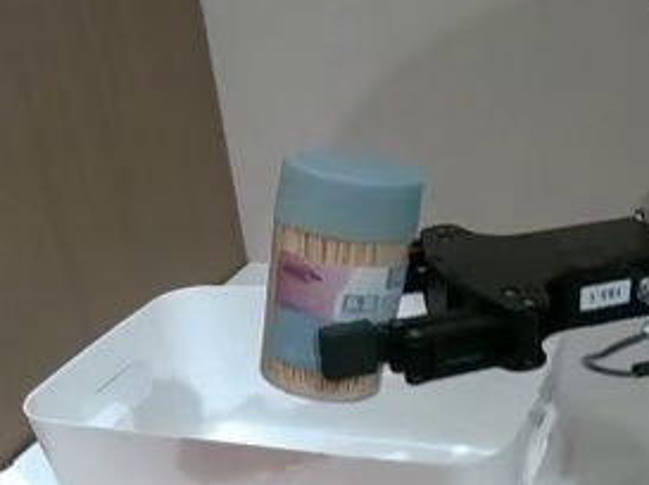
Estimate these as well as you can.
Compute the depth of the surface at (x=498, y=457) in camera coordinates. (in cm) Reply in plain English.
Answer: The range from the camera to the surface at (x=498, y=457) is 45.3 cm.
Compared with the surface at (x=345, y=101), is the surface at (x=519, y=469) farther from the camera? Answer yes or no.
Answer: No.
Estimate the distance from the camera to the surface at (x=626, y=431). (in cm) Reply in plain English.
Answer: The camera sees the surface at (x=626, y=431) at a depth of 65.9 cm.
